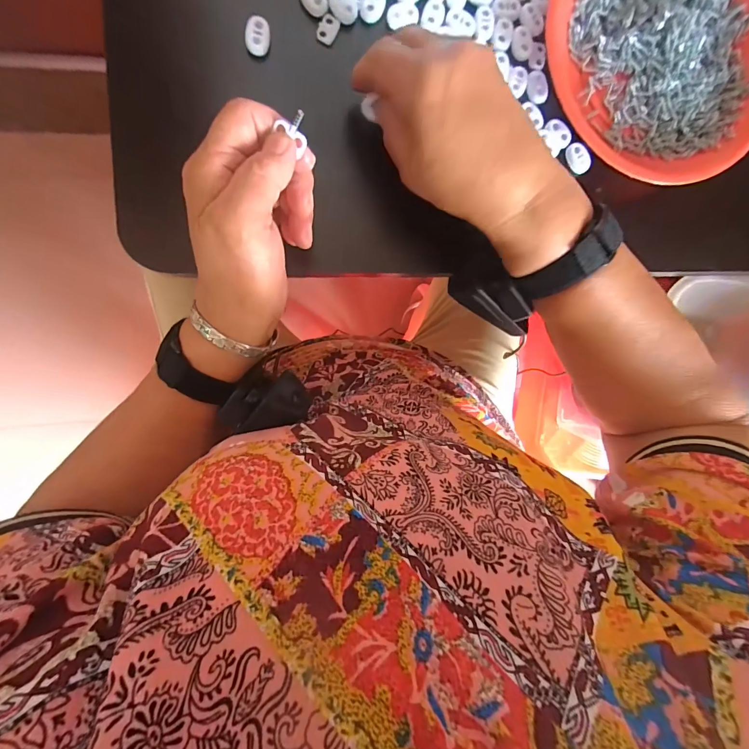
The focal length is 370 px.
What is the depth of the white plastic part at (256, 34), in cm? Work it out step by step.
Endpoints: (257, 15), (257, 58)
Actual size ≈ 2.9 cm
Apparent size = 58 - 15 = 43 px
Distance = focal length × actual size / apparent size = 370 × 2.9 / 43 = 25.0 cm
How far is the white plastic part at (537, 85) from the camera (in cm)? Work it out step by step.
Endpoints: (539, 70), (536, 104)
Actual size ≈ 2.6 cm
Apparent size = √((539 - 536)² + (104 - 70)²) = 34 px
Distance = focal length × actual size / apparent size = 370 × 2.6 / 34 = 28.3 cm
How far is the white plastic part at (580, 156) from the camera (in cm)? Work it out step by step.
Endpoints: (571, 143), (584, 173)
Actual size ≈ 2.5 cm
Apparent size = √((584 - 571)² + (173 - 143)²) = 33 px
Distance = focal length × actual size / apparent size = 370 × 2.5 / 33 = 28.0 cm
